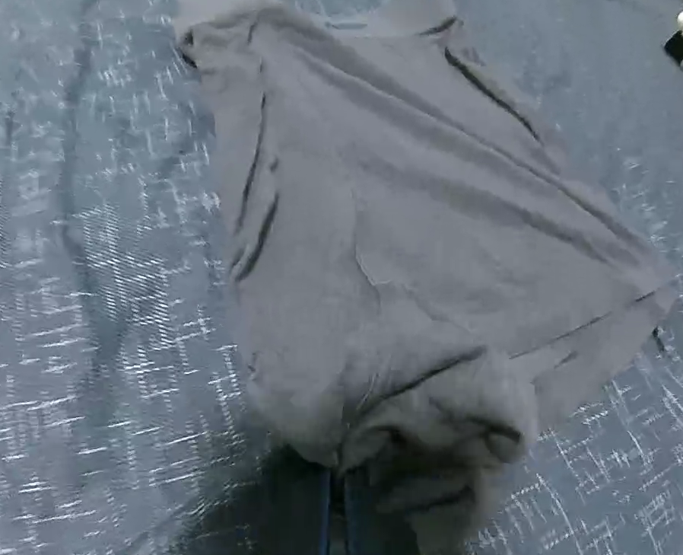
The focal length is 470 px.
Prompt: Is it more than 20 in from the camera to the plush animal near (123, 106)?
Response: not in this picture

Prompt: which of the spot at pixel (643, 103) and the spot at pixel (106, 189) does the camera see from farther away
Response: the spot at pixel (643, 103)

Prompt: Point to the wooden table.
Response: can't see any wooden table

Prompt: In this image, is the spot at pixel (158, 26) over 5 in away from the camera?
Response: yes

